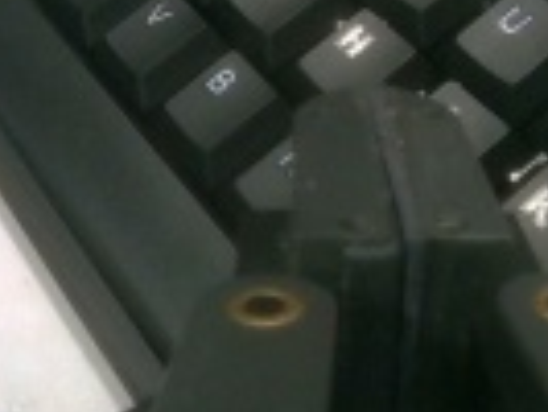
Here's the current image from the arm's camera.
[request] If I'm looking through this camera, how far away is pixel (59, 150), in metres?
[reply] roughly 0.141 metres
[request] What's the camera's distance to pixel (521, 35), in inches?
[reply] roughly 4.9 inches
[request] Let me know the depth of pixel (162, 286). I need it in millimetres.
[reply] roughly 126 millimetres
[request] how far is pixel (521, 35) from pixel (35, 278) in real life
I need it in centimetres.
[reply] roughly 8.7 centimetres
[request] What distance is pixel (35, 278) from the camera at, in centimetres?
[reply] roughly 15.2 centimetres
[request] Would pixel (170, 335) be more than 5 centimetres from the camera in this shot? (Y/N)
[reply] Y
